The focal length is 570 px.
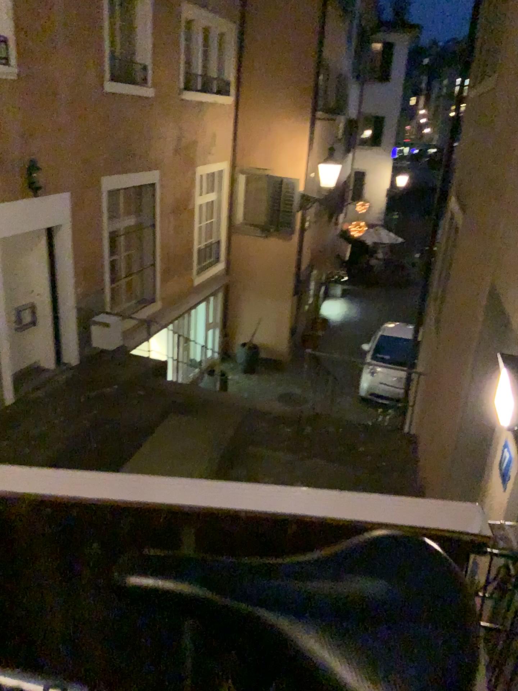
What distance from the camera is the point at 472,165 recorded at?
165 inches

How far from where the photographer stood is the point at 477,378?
12.0ft

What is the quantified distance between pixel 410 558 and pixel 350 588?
0.17 feet

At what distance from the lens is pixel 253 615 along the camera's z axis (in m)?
0.43

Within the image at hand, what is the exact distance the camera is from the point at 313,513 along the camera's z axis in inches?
27.6

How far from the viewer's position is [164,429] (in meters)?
4.95

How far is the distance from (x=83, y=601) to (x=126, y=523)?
222 millimetres

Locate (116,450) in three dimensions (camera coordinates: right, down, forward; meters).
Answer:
(-1.13, 0.89, 4.55)

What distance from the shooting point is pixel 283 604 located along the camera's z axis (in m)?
0.41

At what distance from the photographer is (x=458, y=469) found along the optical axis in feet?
12.9

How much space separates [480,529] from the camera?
0.71 m

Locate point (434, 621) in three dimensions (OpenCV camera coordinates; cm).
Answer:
(12, 19, 39)

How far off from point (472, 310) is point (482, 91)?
172 centimetres

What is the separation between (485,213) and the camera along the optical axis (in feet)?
12.1

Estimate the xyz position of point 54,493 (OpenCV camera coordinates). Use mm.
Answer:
(-254, 194, 714)

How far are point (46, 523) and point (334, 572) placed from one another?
1.59ft

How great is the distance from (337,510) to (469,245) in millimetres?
3672
